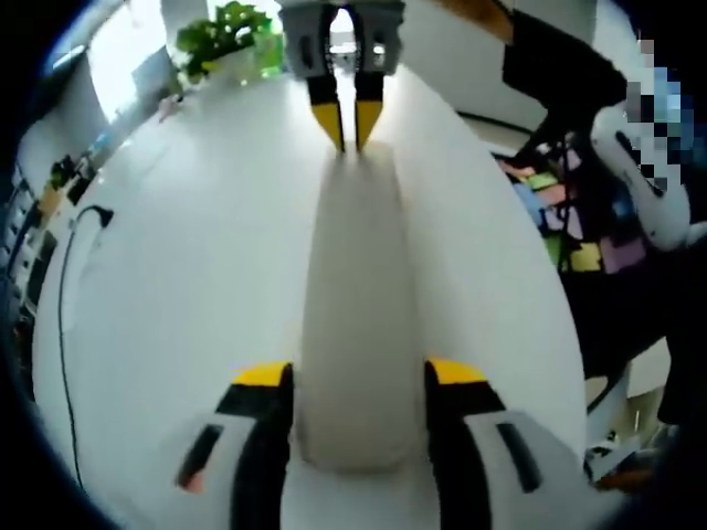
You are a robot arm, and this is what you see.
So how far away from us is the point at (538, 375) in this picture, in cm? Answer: around 10.8 cm
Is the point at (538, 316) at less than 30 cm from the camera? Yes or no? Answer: yes
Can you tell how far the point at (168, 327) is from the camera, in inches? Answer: around 5.0 in
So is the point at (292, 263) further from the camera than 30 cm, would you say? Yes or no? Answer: no
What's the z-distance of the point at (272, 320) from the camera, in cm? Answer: around 13.5 cm
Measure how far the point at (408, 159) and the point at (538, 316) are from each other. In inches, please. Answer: around 7.6 in
